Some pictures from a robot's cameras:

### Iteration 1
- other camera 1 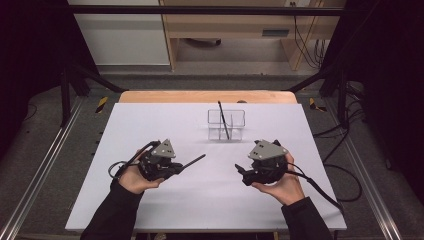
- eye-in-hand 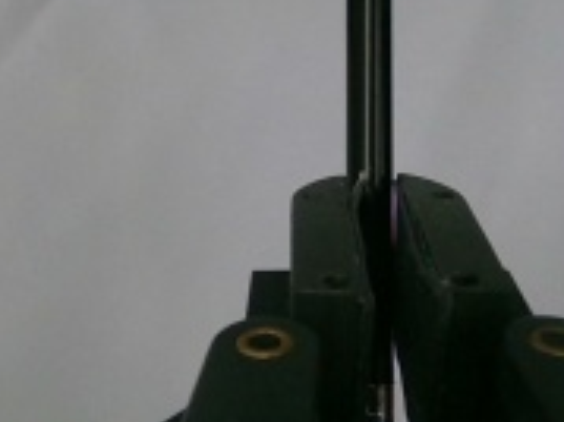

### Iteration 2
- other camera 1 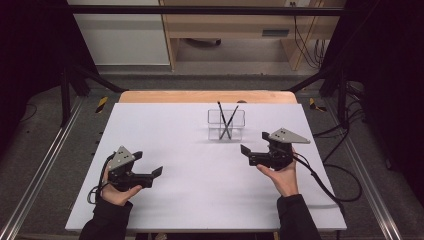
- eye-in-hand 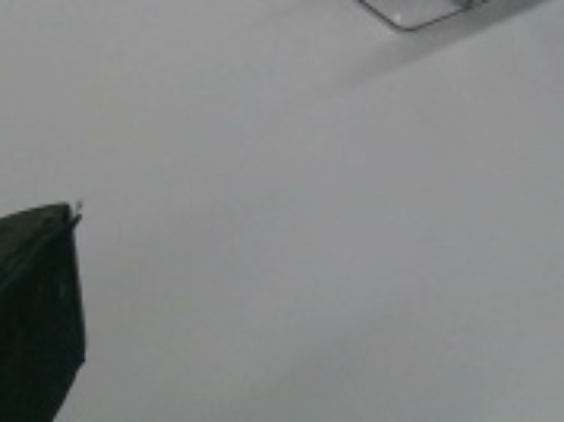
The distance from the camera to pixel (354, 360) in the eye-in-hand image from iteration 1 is 77 millimeters.
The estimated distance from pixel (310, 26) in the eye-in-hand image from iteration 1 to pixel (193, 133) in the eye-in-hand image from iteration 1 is 58 millimeters.
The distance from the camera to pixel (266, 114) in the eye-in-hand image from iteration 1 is 232 millimeters.
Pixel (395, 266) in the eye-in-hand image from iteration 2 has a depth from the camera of 229 millimeters.
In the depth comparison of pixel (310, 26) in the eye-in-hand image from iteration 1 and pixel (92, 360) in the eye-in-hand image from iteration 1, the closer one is pixel (92, 360) in the eye-in-hand image from iteration 1.
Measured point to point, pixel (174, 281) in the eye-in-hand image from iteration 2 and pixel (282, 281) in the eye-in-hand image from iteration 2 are 35 millimeters apart.
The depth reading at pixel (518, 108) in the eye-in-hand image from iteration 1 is 227 millimeters.
